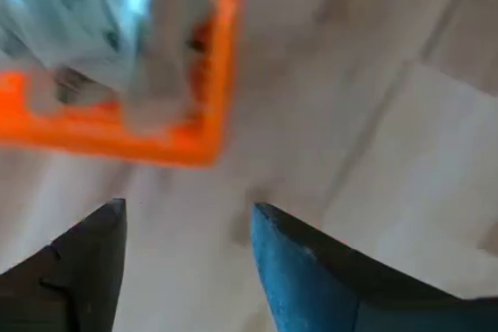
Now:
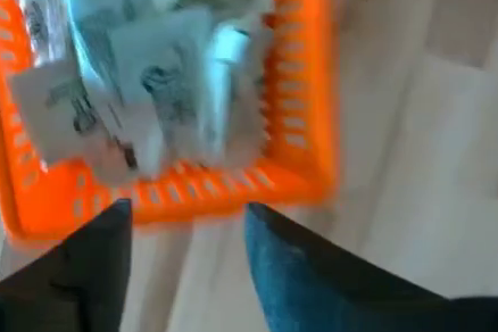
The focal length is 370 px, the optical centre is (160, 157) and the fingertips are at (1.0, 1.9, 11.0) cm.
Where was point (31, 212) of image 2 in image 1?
out of view
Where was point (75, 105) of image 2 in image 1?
[4, 27]
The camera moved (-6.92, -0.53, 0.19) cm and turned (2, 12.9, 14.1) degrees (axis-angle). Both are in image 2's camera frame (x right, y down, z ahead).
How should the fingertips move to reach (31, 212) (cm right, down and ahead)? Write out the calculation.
In image 1: out of view, so can't triangulate
Estimated depth ≈ 11.9 cm
Right of the camera = (x − centre x) × depth ÷ focal length = (31 − 160) × 11.9 ÷ 370 = -4.1 cm
Down from the camera = (y − centre y) × depth ÷ focal length = (212 − 157) × 11.9 ÷ 370 = 1.8 cm
Offset = (right, down, depth) − fingertips = (-4.1, 1.8, 11.9) − (1.0, 1.9, 11.0) = (-5.1, -0.1, 0.9) cm
Would closing now pinch that exact spot? no
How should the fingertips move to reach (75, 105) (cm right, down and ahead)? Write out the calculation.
In image 1: (4, 27)
Lens distortion: small
Corrected for the turn = (4, 27) rotated by (-2, -12.9, -14.1) degrees = (-134, 82)
Disparity in x = -134 − 75 = -209 px
Pixels from centre = -134 − 160 = -294 px
Depth = (focal length × move right − pixels from centre × move ahead) ÷ disparity = (370 × (-6.92) − (-294) × 0.19) ÷ (-209) = (-2560.4 − (-55.86)) ÷ (-209) = -2504.54 ÷ (-209) = 12.0 cm
Right of the camera = (x − centre x) × depth ÷ focal length = (75 − 160) × 12.0 ÷ 370 = -2.8 cm
Down from the camera = (y − centre y) × depth ÷ focal length = (105 − 157) × 12.0 ÷ 370 = -1.7 cm
Offset = (right, down, depth) − fingertips = (-2.8, -1.7, 12.0) − (1.0, 1.9, 11.0) = (-3.8, -3.6, 1.0) cm
Would closing now pinch that exact spot? no
